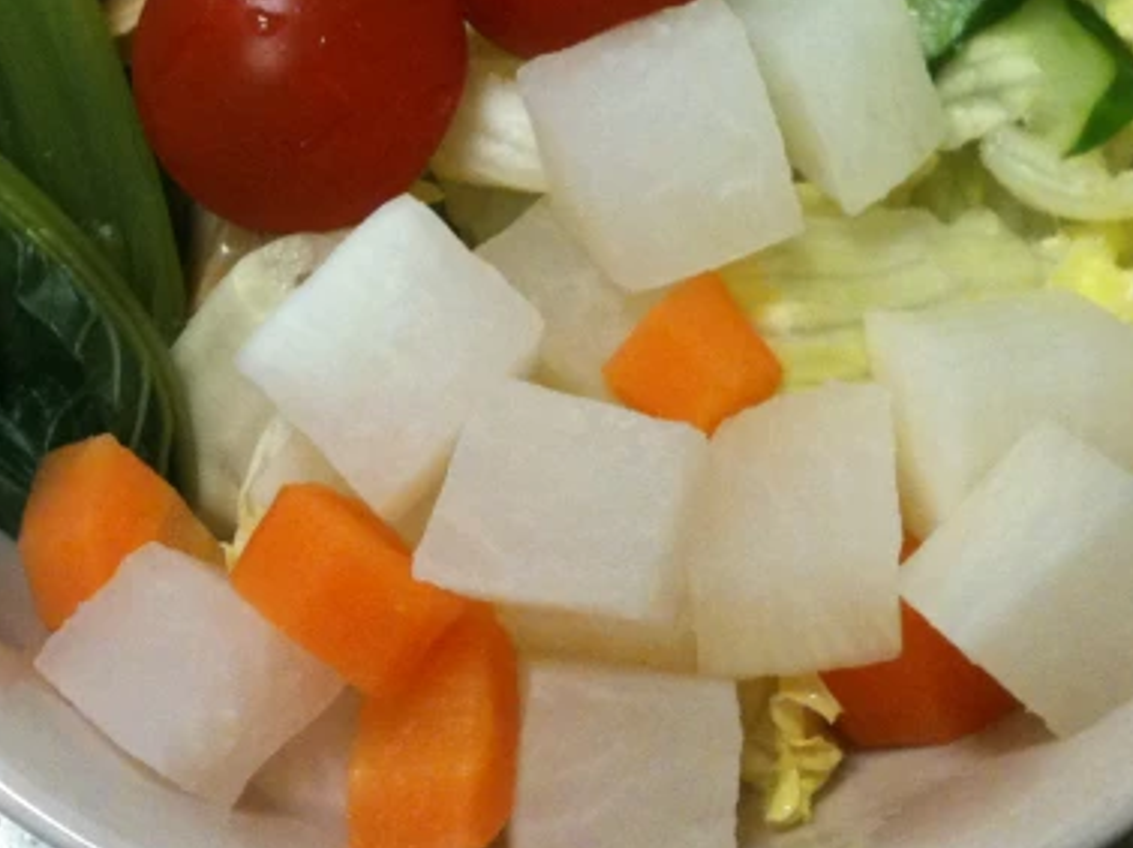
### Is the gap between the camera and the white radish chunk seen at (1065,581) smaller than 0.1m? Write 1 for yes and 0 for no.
0

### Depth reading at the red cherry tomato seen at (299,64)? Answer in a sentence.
Its depth is about 0.211m.

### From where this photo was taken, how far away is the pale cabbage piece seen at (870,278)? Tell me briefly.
Estimated at 0.228m.

